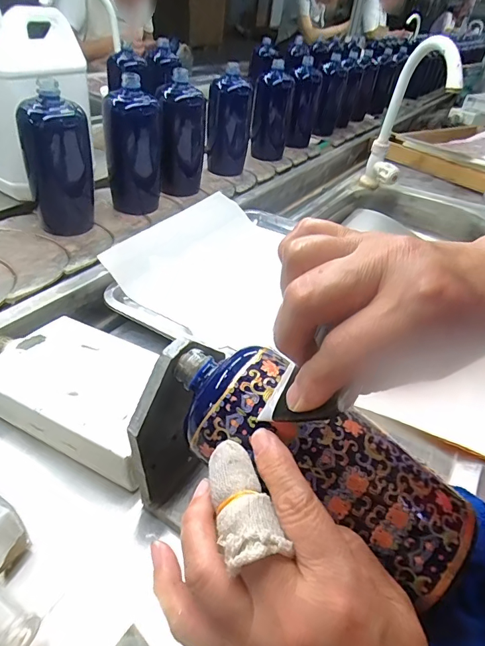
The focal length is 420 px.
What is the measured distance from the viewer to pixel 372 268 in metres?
0.173

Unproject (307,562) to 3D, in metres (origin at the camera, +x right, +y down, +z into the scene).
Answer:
(0.027, 0.100, 0.173)

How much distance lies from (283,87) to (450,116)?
3.284 feet

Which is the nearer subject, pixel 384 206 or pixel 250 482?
pixel 250 482

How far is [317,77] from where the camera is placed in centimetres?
103.0

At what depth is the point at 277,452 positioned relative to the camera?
0.208 m

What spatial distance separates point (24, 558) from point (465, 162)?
1.105m

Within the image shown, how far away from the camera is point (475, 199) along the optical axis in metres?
0.911

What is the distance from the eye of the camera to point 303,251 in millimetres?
187

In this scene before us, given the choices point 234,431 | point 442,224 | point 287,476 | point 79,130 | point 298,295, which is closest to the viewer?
point 298,295

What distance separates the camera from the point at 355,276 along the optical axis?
0.565ft

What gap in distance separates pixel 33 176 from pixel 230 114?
1.471 ft

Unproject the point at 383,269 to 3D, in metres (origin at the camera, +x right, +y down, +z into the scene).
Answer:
(0.058, -0.022, 0.172)

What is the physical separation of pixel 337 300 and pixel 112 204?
0.606m

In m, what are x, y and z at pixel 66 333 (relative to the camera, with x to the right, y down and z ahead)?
(-0.174, 0.011, 0.413)

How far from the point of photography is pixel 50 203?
0.586 meters

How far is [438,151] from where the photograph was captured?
3.354ft

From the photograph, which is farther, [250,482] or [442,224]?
[442,224]

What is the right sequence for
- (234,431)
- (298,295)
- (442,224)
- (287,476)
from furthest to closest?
1. (442,224)
2. (234,431)
3. (287,476)
4. (298,295)

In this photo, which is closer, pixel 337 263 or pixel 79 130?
pixel 337 263

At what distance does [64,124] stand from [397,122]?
4.872ft

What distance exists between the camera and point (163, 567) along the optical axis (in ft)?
0.647

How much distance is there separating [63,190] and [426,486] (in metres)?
0.573
